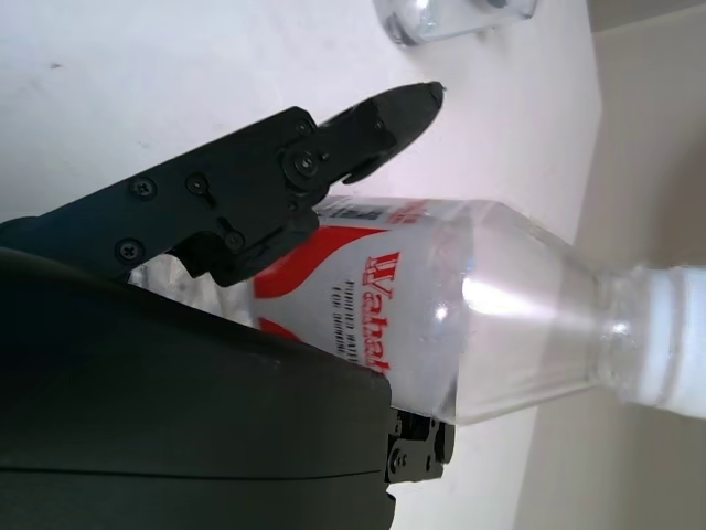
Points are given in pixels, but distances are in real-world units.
* **the point at (371, 32) ↔ the point at (333, 32) distance:** 3.6 cm
* **depth reading for the point at (492, 43):** 41.8 cm
* **distance between the point at (492, 43) and the point at (28, 87):** 40.0 cm
* **estimated depth of the point at (371, 32):** 26.3 cm
